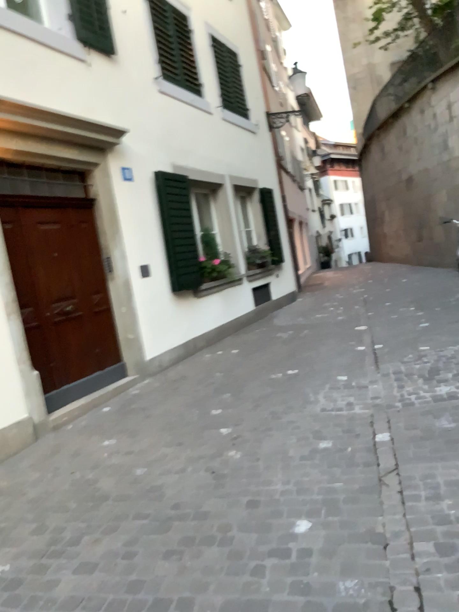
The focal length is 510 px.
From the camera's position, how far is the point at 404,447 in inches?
122

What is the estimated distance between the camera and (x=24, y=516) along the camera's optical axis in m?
2.89

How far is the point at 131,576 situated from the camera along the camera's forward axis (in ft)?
7.31

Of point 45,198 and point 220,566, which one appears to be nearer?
point 220,566

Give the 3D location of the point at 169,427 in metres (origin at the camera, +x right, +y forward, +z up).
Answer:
(-0.45, 3.97, -1.00)

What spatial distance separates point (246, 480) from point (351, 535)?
801mm

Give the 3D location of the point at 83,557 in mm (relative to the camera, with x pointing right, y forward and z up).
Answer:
(-682, 2414, -1215)

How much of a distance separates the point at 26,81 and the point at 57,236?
1.37 m

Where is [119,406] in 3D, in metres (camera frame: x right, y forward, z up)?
(-0.98, 4.62, -0.97)

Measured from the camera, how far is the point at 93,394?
4988mm

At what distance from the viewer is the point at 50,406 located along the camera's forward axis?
4.61 metres

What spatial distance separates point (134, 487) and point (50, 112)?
3240mm

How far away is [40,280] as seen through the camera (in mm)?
4641

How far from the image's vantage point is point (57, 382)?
15.6 feet

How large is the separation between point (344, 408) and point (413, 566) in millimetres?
1893

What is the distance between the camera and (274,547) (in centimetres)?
229

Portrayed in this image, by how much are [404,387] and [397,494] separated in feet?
5.53

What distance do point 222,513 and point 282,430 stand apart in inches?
44.4

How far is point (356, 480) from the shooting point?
279cm
